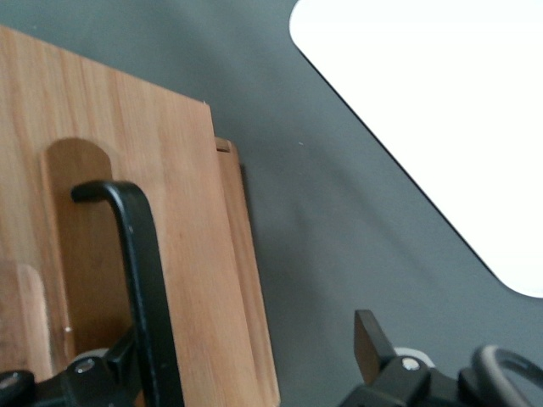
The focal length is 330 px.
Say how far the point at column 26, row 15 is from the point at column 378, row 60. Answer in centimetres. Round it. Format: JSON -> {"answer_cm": 68}
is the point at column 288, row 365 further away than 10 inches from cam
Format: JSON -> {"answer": true}
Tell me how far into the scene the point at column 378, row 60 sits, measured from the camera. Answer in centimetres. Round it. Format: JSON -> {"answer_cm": 34}
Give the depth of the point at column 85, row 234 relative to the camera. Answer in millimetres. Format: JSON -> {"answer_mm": 136}
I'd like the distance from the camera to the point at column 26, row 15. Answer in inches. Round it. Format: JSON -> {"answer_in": 24}
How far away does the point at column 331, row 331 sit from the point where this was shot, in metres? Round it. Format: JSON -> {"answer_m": 0.38}
